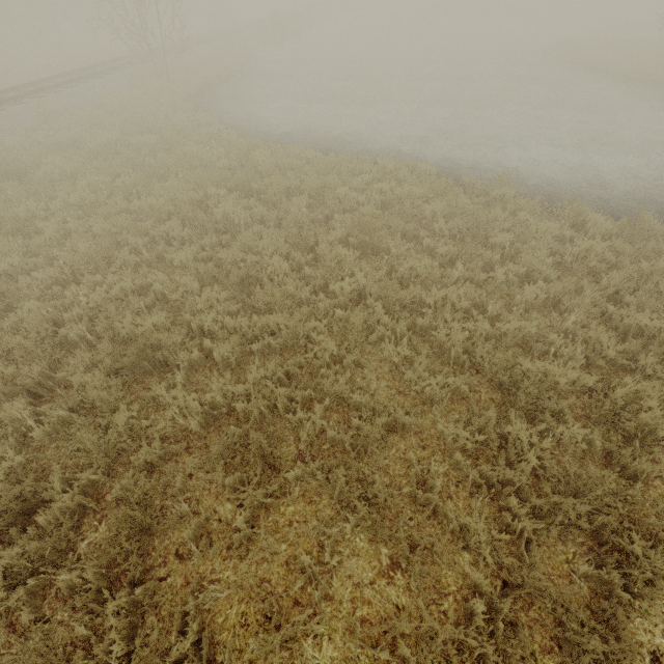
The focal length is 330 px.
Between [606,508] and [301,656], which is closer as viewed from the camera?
[301,656]

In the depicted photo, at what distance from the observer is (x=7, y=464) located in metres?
3.52

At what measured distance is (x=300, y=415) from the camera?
3.79m

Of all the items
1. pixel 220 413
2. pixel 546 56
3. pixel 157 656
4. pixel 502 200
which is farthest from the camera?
pixel 546 56

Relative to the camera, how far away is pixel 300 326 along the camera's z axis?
492cm

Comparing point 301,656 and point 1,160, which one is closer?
point 301,656

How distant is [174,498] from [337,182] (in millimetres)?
7521

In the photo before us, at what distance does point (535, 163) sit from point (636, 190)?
106 inches

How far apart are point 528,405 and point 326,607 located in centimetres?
310

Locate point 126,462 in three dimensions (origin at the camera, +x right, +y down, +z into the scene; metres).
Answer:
(-2.47, 1.56, 3.98)

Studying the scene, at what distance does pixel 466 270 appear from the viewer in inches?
245

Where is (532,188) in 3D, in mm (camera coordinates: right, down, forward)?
(5385, -3855, 8906)

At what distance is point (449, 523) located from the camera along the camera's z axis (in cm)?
343

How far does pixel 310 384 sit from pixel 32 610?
343 cm

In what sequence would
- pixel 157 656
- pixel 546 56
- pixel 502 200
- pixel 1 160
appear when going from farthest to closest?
1. pixel 546 56
2. pixel 1 160
3. pixel 502 200
4. pixel 157 656

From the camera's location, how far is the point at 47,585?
3.18 metres

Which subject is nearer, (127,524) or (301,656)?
(301,656)

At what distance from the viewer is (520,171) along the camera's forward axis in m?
9.72

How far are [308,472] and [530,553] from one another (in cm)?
227

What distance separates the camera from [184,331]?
15.0 ft

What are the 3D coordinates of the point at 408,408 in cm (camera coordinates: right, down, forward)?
(95, 95, 413)
